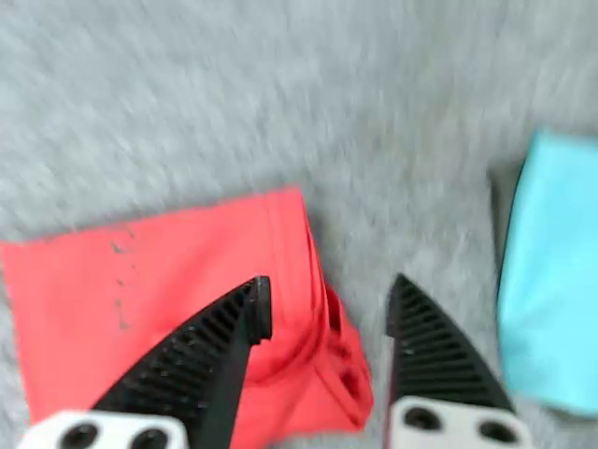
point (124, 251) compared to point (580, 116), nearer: point (124, 251)
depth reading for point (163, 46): 22.7 cm
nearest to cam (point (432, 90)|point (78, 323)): point (78, 323)
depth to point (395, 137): 24.7 cm
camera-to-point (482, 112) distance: 25.4 cm
